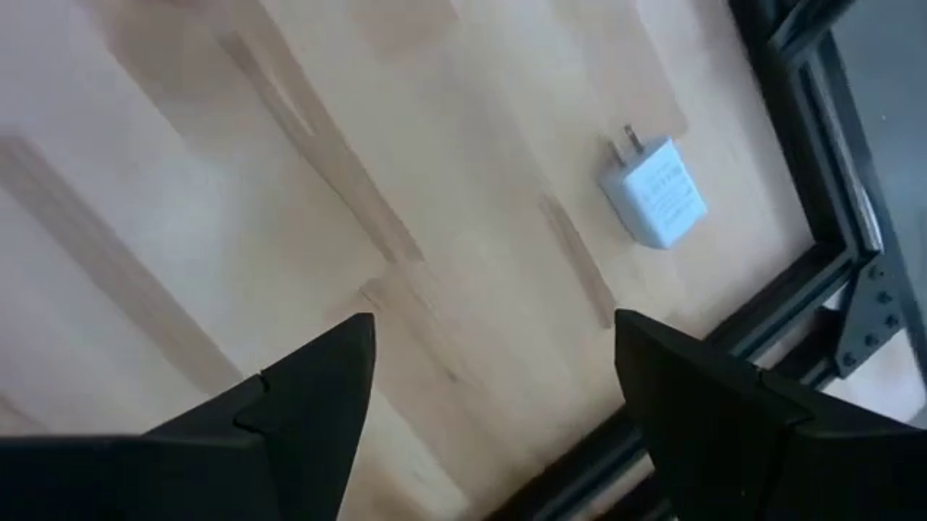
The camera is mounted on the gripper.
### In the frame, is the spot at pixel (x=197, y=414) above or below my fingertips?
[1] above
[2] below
2

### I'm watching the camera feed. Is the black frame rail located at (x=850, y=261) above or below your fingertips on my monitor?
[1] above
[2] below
1

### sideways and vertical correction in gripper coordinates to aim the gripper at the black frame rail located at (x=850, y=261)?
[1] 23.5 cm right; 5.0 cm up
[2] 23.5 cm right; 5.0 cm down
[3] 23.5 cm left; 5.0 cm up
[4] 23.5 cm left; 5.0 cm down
2

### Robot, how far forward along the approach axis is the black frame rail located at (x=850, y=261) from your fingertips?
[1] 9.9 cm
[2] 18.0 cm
2

